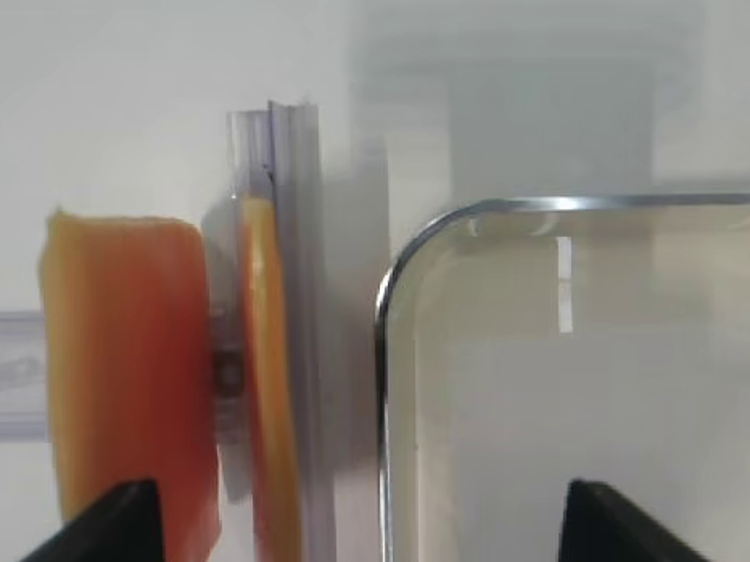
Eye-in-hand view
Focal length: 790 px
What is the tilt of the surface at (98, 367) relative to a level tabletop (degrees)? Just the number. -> 80
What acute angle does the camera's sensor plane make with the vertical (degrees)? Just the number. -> 83
